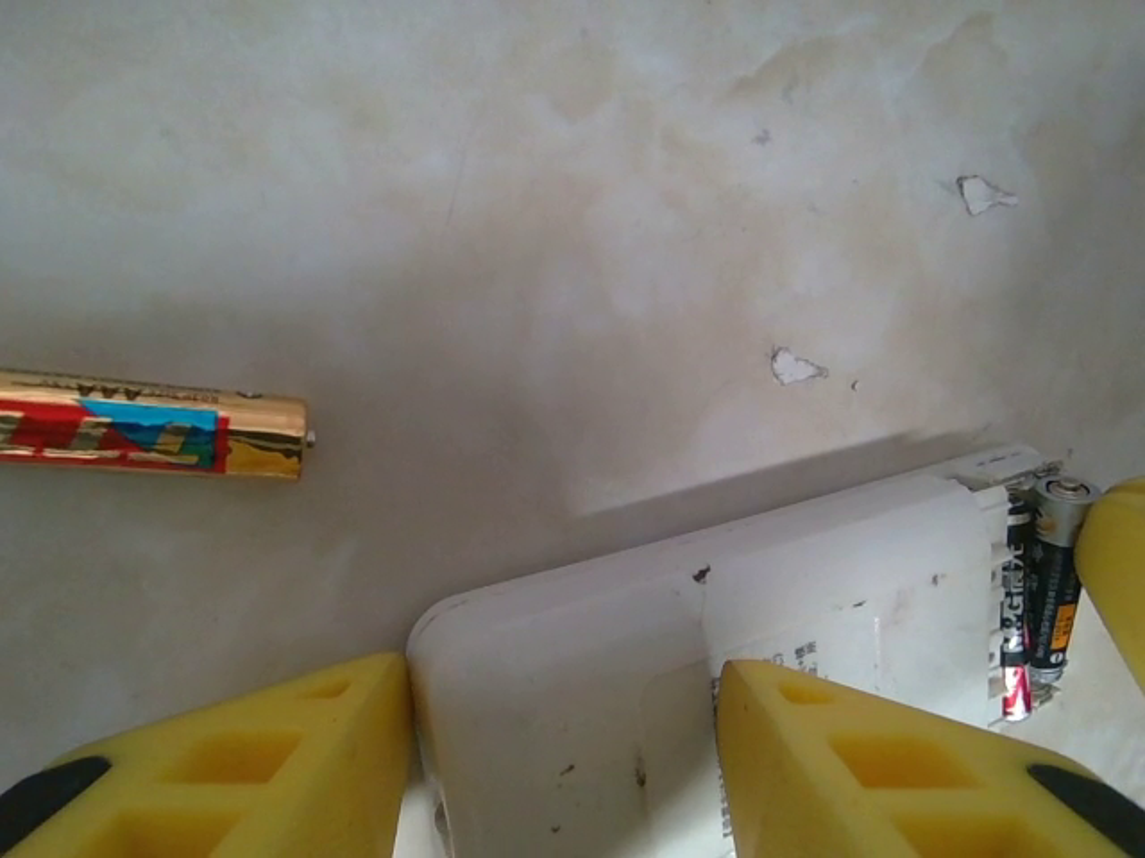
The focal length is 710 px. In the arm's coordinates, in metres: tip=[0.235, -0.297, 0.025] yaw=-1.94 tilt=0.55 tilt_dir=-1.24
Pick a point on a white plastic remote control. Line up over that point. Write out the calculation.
White plastic remote control: at (600, 714)
Where the gripper would land: (566, 691)
Error right in the image ≈ 0.003 m
Error up in the image ≈ -0.001 m
Image right, in the arm's axes = (cos(yaw), sin(yaw)) = (cos(-1.94), sin(-1.94)) = (-0.361, -0.933)
Image up, in the arm's axes = (-sin(yaw), cos(yaw)) = (0.933, -0.361)
Move = error right × image right + error up × image up = 0.003 × (-0.361, -0.933) + (-0.001) × (0.933, -0.361) = (-0.002, -0.002) m
Goal = tip + move = (0.235, -0.297) + (-0.002, -0.002) = (0.233, -0.299) m
Distance to move = √((-0.002)² + (-0.002)²) = 0.003 m
Lined up already (within 0.02 m)? 0.003 < 0.02, so yes
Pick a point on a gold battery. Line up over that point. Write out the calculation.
Gold battery: at (152, 435)
Where the gripper would land: (566, 691)
Error right in the image ≈ -0.047 m
Error up in the image ≈ 0.036 m
Image right, in the arm's axes = (cos(yaw), sin(yaw)) = (cos(-1.94), sin(-1.94)) = (-0.361, -0.933)
Image up, in the arm's axes = (-sin(yaw), cos(yaw)) = (0.933, -0.361)
Move = error right × image right + error up × image up = -0.047 × (-0.361, -0.933) + 0.036 × (0.933, -0.361) = (0.051, 0.031) m
Goal = tip + move = (0.235, -0.297) + (0.051, 0.031) = (0.286, -0.266) m
Distance to move = √(0.051² + 0.031²) = 0.060 m
Lined up already (within 0.02 m)? 0.060 ≥ 0.02, so no
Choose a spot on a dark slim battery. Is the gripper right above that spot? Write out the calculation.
Dark slim battery: at (1056, 572)
Where the gripper would land: (566, 691)
Error right in the image ≈ 0.091 m
Error up in the image ≈ 0.008 m
Image right, in the arm's axes = (cos(yaw), sin(yaw)) = (cos(-1.94), sin(-1.94)) = (-0.361, -0.933)
Image up, in the arm's axes = (-sin(yaw), cos(yaw)) = (0.933, -0.361)
Move = error right × image right + error up × image up = 0.091 × (-0.361, -0.933) + 0.008 × (0.933, -0.361) = (-0.025, -0.088) m
Goal = tip + move = (0.235, -0.297) + (-0.025, -0.088) = (0.210, -0.385) m
Distance to move = √((-0.025)² + (-0.088)²) = 0.091 m
Lined up (within 0.02 m)? 0.091 ≥ 0.02, so no
